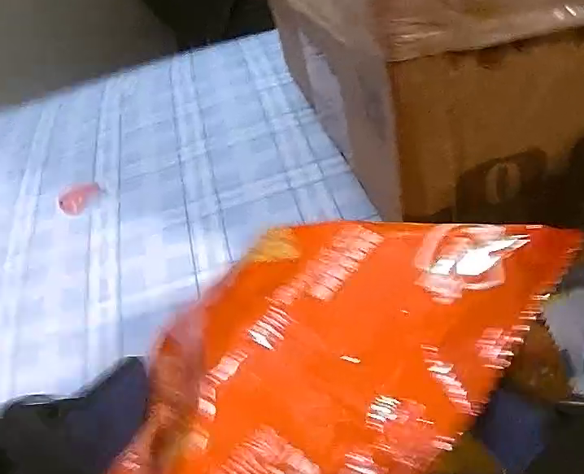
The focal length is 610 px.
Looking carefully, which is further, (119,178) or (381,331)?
(119,178)

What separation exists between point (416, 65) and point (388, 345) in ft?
0.27

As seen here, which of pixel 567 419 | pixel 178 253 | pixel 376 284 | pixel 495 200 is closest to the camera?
pixel 567 419

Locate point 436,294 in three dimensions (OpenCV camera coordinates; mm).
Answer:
(33, 13, 138)

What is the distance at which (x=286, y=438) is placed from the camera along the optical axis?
0.404 feet

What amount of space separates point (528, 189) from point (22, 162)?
1.011 feet

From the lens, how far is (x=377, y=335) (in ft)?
0.44

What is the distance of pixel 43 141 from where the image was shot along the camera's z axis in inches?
15.05

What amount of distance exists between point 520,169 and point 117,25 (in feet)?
4.35

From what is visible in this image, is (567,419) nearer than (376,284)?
Yes

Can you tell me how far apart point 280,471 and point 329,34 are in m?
0.14

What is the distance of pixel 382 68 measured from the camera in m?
0.17

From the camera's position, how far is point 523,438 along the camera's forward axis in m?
0.10

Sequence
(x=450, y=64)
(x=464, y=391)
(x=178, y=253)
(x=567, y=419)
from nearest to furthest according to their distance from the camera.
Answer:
(x=567, y=419) → (x=464, y=391) → (x=450, y=64) → (x=178, y=253)

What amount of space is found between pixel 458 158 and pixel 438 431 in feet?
0.34

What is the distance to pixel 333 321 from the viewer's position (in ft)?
0.45

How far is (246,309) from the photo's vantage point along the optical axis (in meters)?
0.15

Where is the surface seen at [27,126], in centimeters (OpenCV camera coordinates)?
(-19.2, -7.9, 40.7)

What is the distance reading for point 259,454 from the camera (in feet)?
0.40

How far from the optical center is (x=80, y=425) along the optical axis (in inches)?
4.04

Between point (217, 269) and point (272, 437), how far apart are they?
14.4 centimetres

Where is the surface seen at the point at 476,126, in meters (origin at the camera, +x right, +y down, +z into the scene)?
(0.059, -0.036, 0.188)

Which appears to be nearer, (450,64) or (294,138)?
(450,64)
